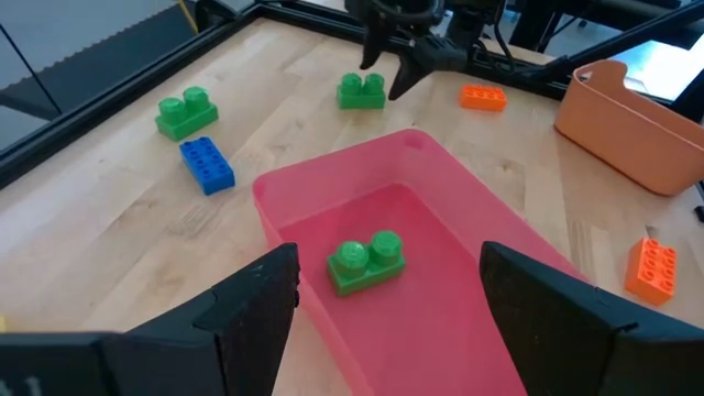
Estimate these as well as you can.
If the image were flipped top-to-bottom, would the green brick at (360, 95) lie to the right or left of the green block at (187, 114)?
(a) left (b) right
b
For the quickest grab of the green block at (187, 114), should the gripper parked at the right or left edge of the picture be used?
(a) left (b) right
a
